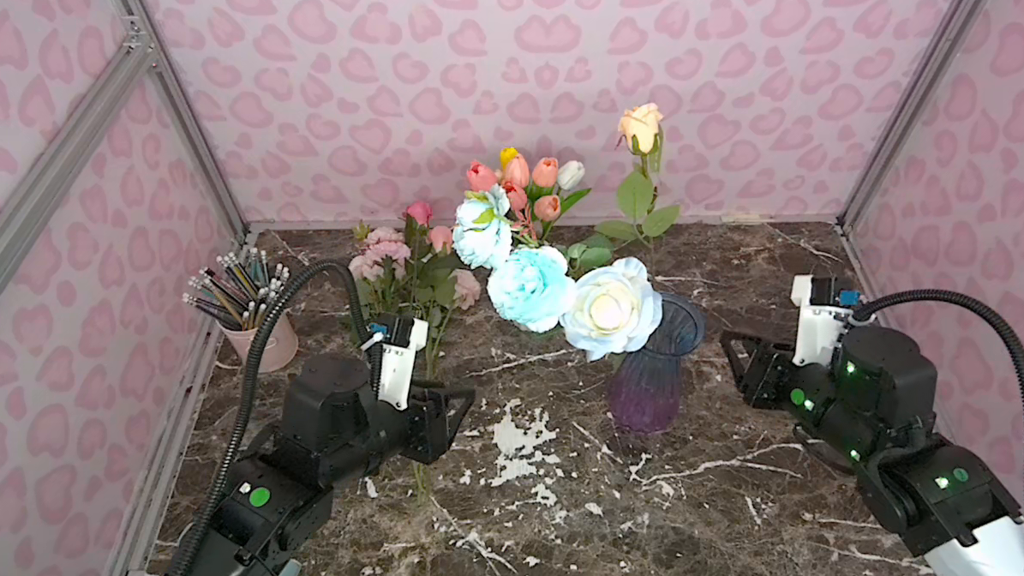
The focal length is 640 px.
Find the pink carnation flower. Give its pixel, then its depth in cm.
(386, 243), 107.9 cm
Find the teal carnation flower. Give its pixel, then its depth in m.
(532, 285), 0.554 m
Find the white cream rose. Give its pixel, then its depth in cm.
(611, 311), 55.3 cm
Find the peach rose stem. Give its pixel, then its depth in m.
(640, 127), 0.739 m
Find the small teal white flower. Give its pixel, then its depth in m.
(482, 230), 0.524 m
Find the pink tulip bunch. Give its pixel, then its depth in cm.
(538, 195), 83.3 cm
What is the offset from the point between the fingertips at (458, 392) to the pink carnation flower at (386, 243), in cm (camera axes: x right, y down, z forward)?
-14.9, -18.8, 35.2
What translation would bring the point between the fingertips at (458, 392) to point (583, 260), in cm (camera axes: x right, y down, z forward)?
12.9, -14.6, -12.0
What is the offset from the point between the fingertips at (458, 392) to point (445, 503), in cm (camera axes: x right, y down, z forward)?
-3.2, 18.5, 16.7
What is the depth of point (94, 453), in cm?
87.4
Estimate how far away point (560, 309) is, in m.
0.57
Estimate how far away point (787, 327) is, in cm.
108.2
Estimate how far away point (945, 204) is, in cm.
102.3
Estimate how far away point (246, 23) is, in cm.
96.3
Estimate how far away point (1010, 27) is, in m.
0.88
